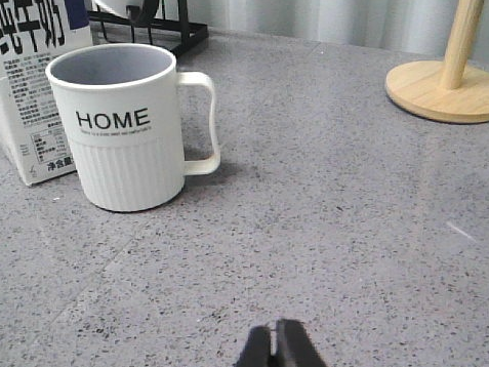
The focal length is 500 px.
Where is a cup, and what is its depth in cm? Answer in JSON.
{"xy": [114, 90], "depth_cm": 29.7}
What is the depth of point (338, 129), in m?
0.466
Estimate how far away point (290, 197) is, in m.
0.377
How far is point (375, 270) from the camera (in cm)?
31.2
